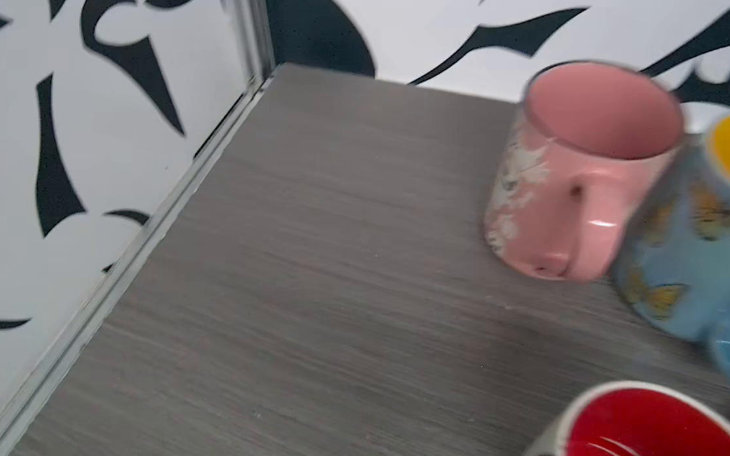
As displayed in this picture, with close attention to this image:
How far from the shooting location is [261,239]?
0.36m

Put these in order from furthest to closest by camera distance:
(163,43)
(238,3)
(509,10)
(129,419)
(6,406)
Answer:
(238,3) → (509,10) → (163,43) → (6,406) → (129,419)

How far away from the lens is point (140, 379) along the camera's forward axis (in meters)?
0.29

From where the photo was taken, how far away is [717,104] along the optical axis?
46.2 centimetres

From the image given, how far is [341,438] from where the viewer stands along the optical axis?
27.1cm

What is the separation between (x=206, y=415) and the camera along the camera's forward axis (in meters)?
0.28

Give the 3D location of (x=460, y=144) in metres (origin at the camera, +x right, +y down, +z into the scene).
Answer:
(0.089, -0.074, 0.435)

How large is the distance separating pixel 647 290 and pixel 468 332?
0.375ft

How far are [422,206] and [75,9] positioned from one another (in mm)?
311

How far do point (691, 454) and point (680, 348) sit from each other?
4.95 inches

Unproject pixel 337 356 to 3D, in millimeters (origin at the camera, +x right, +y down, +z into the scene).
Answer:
(-20, 83, 303)

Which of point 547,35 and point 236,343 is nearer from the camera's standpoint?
point 236,343

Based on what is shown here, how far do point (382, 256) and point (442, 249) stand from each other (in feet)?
0.16

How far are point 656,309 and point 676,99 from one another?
0.404ft

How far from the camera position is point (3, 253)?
29.3 cm

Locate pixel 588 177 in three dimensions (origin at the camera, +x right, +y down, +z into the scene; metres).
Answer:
(0.118, -0.025, 0.251)

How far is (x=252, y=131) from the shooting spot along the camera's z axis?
44.7 centimetres

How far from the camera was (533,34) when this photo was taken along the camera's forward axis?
1.518 feet

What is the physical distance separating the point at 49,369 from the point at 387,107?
386 millimetres

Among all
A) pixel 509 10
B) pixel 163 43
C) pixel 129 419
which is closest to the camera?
pixel 129 419

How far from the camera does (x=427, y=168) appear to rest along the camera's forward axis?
415mm

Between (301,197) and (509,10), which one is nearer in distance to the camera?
(301,197)

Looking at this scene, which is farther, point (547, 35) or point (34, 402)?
point (547, 35)
